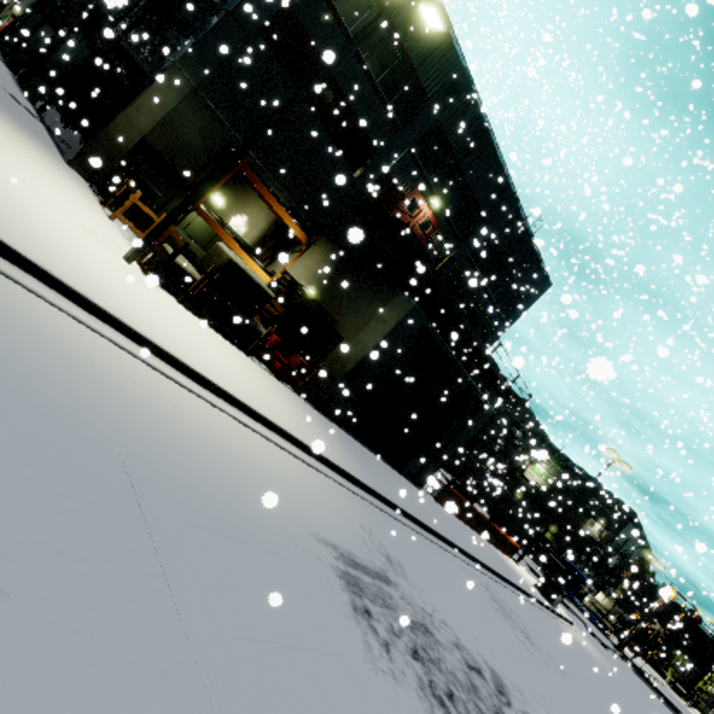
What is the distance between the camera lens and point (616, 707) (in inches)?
422

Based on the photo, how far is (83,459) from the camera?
17.2 ft

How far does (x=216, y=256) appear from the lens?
14621mm

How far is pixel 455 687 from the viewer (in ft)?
27.8

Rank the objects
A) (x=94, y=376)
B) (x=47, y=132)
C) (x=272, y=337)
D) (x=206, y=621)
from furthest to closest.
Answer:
(x=47, y=132) → (x=272, y=337) → (x=94, y=376) → (x=206, y=621)

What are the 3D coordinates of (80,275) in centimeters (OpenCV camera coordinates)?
(-439, -131, 898)

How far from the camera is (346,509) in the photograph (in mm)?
12058

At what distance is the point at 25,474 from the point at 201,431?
4143mm

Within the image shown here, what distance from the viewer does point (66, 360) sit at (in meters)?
6.70

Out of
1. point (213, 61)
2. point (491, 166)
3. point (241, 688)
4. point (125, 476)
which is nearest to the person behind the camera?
point (241, 688)

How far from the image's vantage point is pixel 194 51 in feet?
60.2

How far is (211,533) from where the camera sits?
6116 mm

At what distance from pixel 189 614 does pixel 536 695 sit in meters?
10.7

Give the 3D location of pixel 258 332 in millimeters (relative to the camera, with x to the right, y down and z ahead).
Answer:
(-2820, -718, 16156)

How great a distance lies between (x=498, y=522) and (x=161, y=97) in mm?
51770

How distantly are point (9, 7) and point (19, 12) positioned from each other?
194 inches

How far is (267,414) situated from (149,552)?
682cm

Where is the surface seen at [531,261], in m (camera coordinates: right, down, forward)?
(11.11, -6.04, 34.36)

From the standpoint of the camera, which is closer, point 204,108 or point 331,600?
point 331,600

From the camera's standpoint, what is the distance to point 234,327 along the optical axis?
51.3 feet

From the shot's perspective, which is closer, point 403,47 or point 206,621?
point 206,621

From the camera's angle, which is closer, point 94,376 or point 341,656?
point 341,656

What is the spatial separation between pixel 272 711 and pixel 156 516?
6.66 feet
